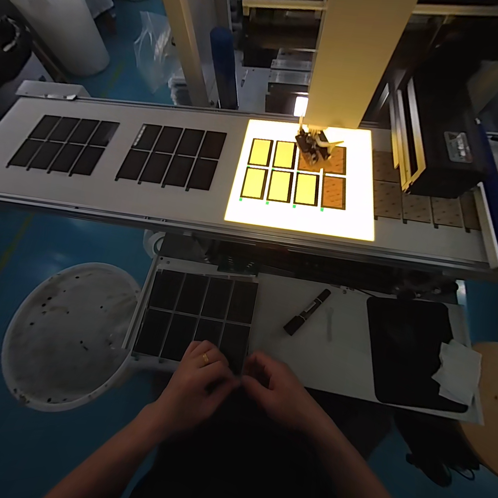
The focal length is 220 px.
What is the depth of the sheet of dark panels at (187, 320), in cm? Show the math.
Endpoints: (143, 314), (250, 331)
Actual size ≈ 22.2 cm
Apparent size = √((250 - 143)² + (331 - 314)²) = 108 px
Distance from the camera = focal length × actual size / apparent size = 220 × 22.2 / 108 = 45.2 cm
